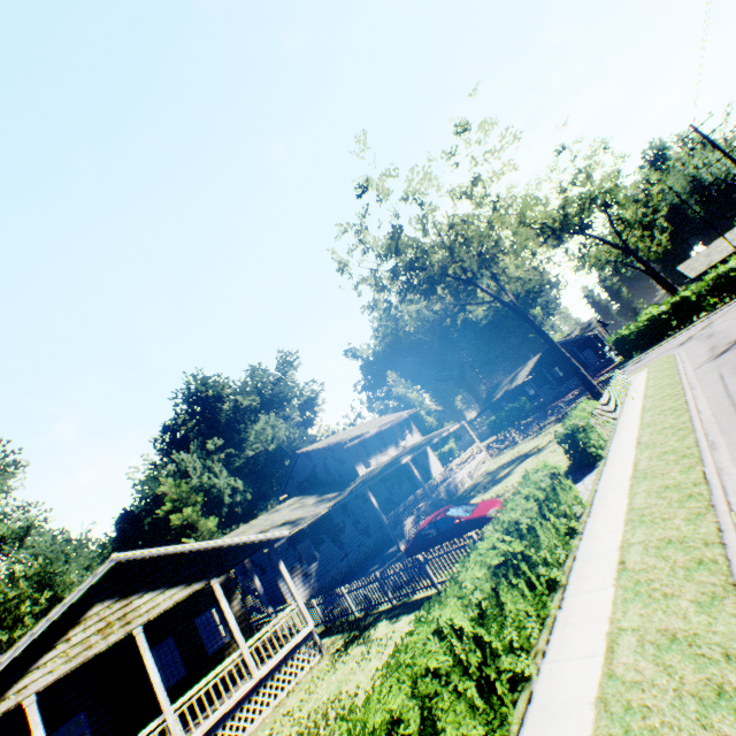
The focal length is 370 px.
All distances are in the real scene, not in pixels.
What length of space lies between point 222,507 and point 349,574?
22.1m

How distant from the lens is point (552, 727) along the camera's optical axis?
5.18 meters

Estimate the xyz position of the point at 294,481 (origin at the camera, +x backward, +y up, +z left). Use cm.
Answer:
(-3556, -1095, 706)

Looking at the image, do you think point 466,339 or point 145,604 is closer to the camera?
point 145,604

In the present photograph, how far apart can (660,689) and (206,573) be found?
43.2 ft

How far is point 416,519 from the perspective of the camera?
25.9 metres

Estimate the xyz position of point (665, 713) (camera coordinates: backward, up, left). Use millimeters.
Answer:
(-4430, -4160, -3578)

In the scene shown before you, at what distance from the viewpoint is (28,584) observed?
53062mm

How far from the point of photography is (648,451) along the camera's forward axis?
12438 mm

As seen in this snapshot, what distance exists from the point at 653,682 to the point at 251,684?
12129mm

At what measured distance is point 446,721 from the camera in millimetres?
5234

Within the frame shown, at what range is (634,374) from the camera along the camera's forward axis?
28.9 metres

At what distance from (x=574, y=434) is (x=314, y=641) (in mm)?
13020

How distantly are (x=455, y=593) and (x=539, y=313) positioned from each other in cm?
8019

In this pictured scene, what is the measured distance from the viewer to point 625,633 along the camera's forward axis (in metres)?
5.93

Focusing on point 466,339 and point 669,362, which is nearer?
point 669,362

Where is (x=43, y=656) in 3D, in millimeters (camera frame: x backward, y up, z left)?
(-9867, -7724, 8711)

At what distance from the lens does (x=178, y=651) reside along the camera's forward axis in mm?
15336

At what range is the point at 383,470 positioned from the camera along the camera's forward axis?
80.9 ft

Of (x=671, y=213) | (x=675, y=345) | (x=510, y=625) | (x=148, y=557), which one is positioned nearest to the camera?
(x=510, y=625)

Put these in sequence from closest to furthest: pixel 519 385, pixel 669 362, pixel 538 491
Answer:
pixel 538 491
pixel 669 362
pixel 519 385

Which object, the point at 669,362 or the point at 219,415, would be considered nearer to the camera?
the point at 669,362

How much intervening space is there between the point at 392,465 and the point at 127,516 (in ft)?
120
